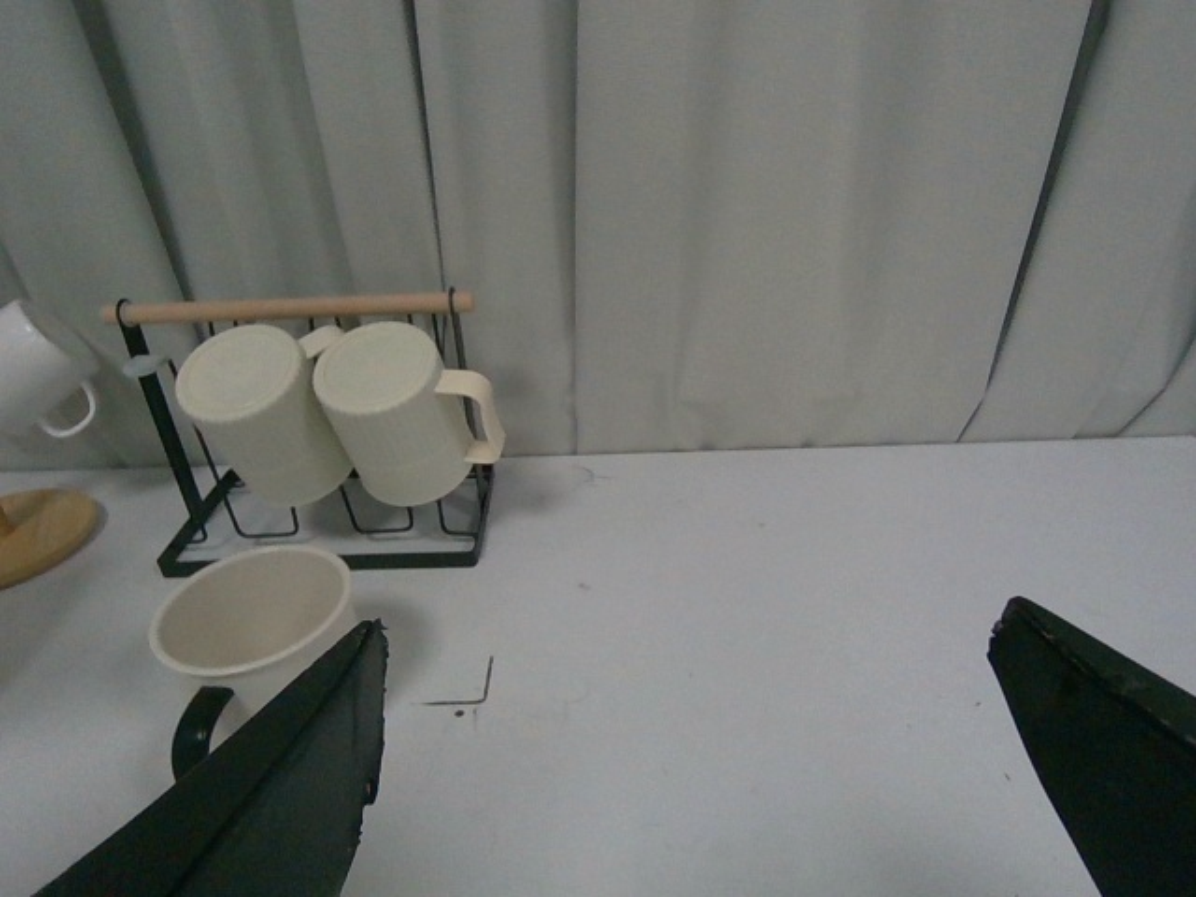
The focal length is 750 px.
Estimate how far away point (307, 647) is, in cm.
34.0
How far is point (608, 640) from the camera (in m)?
0.463
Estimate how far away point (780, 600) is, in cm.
49.1
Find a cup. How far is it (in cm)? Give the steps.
Location: (47, 363)
Endpoints: (48, 314), (48, 432)
Size in the image = 432 - 314 = 118 px
Physical size ≈ 8.3 cm
Depth = focal length * physical size / size in the image = 750 * 8.3 / 118 = 52.8 cm
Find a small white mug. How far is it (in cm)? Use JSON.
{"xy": [243, 387], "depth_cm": 43.0}
